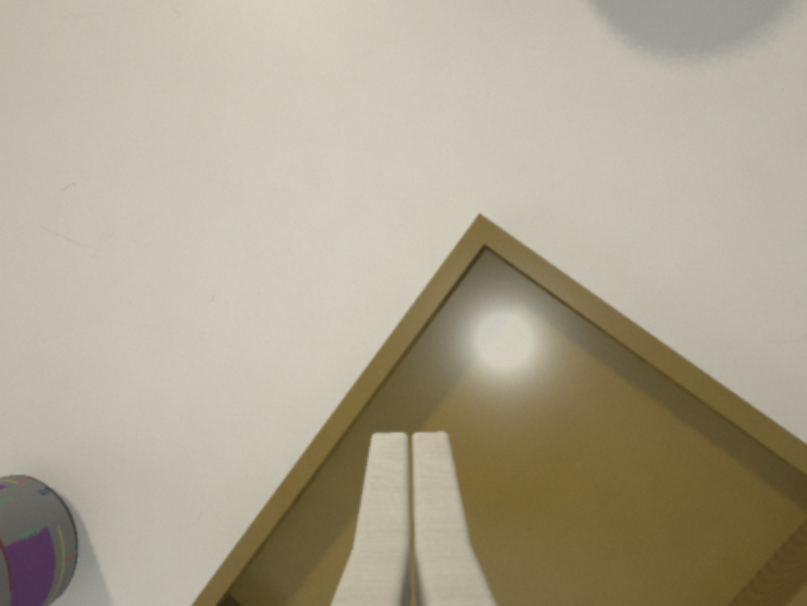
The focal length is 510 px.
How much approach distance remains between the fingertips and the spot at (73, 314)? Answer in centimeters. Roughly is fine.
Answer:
9 centimeters.
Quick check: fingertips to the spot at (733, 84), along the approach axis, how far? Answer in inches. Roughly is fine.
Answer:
3 inches.
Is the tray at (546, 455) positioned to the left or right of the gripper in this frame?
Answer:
Right.
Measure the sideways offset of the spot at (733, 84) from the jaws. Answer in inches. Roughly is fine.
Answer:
Right: 4 inches.
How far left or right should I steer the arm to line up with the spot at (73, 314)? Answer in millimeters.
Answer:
Left: 130 millimeters.
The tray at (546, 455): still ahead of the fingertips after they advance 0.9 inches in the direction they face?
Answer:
Yep.
